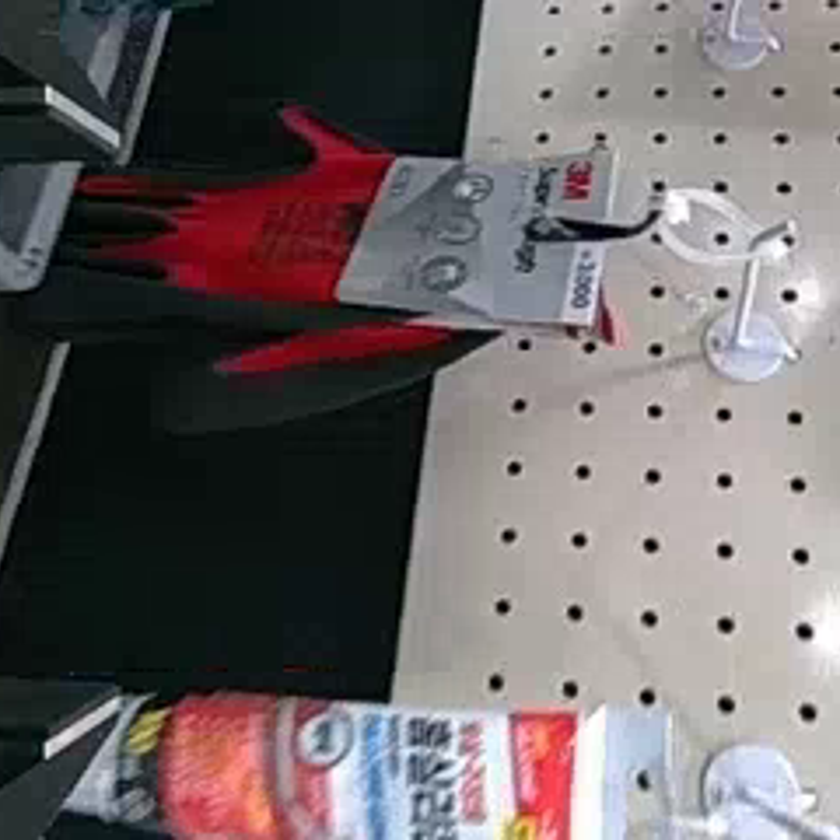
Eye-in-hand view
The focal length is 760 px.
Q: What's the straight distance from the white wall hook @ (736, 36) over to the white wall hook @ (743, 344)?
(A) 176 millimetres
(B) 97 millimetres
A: (A)
